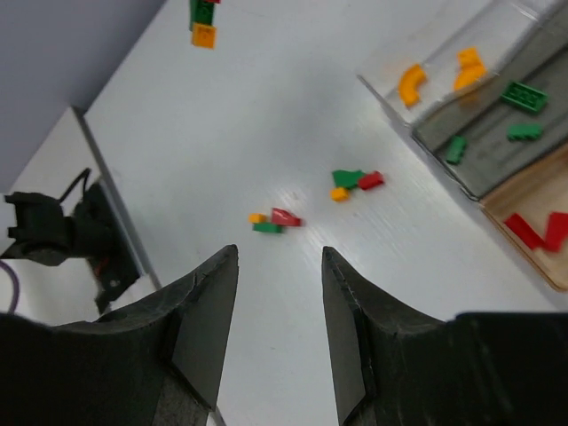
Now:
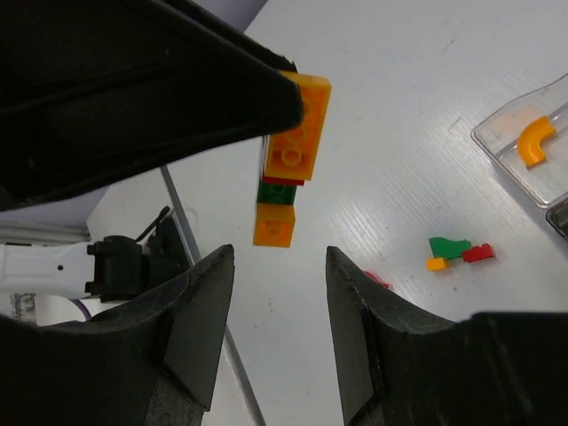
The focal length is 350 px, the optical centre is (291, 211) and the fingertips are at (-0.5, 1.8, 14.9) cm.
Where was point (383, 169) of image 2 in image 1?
[293, 115]
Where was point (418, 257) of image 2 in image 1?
[323, 189]
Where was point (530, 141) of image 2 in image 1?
[407, 85]
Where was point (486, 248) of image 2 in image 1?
[377, 176]
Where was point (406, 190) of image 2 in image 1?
[311, 129]
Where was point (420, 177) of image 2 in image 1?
[322, 116]
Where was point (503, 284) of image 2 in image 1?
[391, 205]
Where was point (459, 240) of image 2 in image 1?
[355, 170]
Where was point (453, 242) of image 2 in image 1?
[350, 173]
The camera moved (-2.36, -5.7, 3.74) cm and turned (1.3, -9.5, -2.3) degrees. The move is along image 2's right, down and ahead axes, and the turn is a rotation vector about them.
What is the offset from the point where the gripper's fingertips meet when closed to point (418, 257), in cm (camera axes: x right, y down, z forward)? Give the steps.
Match in image 1: (323, 189)
Lens distortion: small
Without the rotation = (323, 189) rotated by (-1.3, 9.5, 2.3) degrees = (384, 199)
Shift in y = 199 − 257 = -58 px
Pixels from centre = 199 − 211 = -12 px
Depth = (focal length × move down − pixels from centre × move ahead) / shift = (350 × (-5.7) − (-12) × 3.74) / (-58) = (-1995 − (-44.88)) / (-58) = -1950.12 / (-58) = 33.6 cm
Right of the camera = (x − centre x) × depth / focal length = (418 − 291) × 33.6 / 350 = 12.2 cm
Down from the camera = (y − centre y) × depth / focal length = (257 − 211) × 33.6 / 350 = 4.4 cm
Offset = (right, down, depth) − fingertips = (12.2, 4.4, 33.6) − (-0.5, 1.8, 14.9) = (12.7, 2.6, 18.7) cm
Between the fingers? no
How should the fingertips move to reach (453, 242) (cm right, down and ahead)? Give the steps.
Match in image 1: (350, 173)
Lens distortion: small
Without the rotation = (350, 173) rotated by (-1.3, 9.5, 2.3) degrees = (413, 183)
Shift in y = 183 − 242 = -59 px
Pixels from centre = 183 − 211 = -28 px
Depth = (focal length × move down − pixels from centre × move ahead) / shift = (350 × (-5.7) − (-28) × 3.74) / (-59) = (-1995 − (-104.72)) / (-59) = -1890.28 / (-59) = 32.0 cm
Right of the camera = (x − centre x) × depth / focal length = (453 − 291) × 32.0 / 350 = 14.8 cm
Down from the camera = (y − centre y) × depth / focal length = (242 − 211) × 32.0 / 350 = 2.8 cm
Offset = (right, down, depth) − fingertips = (14.8, 2.8, 32.0) − (-0.5, 1.8, 14.9) = (15.3, 1.0, 17.1) cm
Between the fingers? no
